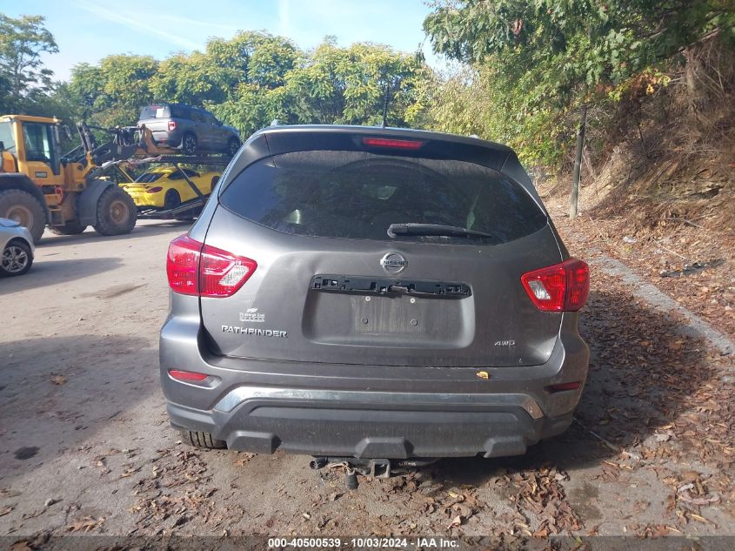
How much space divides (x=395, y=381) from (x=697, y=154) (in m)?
9.35

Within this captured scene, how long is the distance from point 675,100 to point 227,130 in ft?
52.6

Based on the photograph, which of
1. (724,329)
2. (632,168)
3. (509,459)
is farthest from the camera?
(632,168)

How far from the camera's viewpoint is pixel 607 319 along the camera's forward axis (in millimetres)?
6207

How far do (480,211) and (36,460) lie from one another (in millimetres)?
2975

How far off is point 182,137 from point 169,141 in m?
0.49

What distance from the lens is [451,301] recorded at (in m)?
2.73

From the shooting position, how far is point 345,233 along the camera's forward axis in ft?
8.98

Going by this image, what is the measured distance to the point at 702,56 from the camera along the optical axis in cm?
1002

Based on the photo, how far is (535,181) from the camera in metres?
21.0

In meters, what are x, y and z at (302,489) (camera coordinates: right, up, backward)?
(-0.35, -1.15, -3.17)

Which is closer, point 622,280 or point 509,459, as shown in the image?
point 509,459

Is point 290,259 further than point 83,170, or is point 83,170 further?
point 83,170

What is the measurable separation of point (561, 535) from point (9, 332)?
6.14 m

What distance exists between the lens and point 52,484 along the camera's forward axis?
10.6 ft

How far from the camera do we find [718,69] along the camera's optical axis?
9875 millimetres

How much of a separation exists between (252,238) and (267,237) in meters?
0.07

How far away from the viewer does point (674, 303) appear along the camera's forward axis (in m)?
6.41

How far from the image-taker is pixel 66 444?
12.3ft

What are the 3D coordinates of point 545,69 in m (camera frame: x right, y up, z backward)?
(3.27, 3.78, -10.84)

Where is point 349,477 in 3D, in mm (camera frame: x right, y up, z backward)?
(-96, -1064, -3115)

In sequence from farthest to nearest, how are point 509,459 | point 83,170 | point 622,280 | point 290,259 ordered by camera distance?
1. point 83,170
2. point 622,280
3. point 509,459
4. point 290,259

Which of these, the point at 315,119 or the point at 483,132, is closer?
the point at 483,132
